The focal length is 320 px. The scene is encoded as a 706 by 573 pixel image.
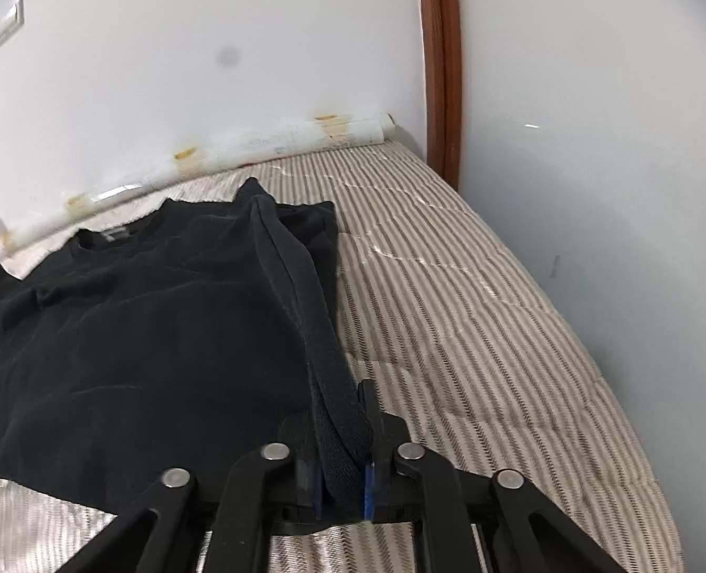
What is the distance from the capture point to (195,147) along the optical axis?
0.487 metres

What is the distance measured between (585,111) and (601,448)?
1.021ft

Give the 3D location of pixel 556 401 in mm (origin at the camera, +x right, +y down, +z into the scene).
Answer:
(122, 66, 155)

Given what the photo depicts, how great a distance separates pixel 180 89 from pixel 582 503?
690mm

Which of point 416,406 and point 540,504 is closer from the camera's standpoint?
point 540,504

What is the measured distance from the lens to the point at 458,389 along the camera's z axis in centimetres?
17.3

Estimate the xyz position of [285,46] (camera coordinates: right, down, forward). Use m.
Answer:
(-0.109, -0.411, 0.430)

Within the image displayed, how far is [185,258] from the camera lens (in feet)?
0.726

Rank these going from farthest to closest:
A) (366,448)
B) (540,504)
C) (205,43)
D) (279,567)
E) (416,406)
1. (205,43)
2. (416,406)
3. (279,567)
4. (366,448)
5. (540,504)

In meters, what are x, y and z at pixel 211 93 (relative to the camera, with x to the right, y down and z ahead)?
(-0.238, -0.338, 0.446)

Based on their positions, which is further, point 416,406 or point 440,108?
point 440,108

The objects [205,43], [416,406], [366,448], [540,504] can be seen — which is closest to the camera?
[540,504]

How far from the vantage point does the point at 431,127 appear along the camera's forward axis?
0.545 metres

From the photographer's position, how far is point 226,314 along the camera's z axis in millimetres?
172

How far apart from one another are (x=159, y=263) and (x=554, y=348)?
29.5cm

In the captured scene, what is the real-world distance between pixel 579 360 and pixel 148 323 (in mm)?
282

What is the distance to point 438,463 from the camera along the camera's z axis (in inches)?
2.62

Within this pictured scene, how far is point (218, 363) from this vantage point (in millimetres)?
152

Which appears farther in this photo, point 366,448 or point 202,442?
point 202,442

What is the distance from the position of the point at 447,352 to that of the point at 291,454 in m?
0.144

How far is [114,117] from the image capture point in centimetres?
40.8

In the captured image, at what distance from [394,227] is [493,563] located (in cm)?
28.6

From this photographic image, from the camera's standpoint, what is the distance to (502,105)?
1.233ft
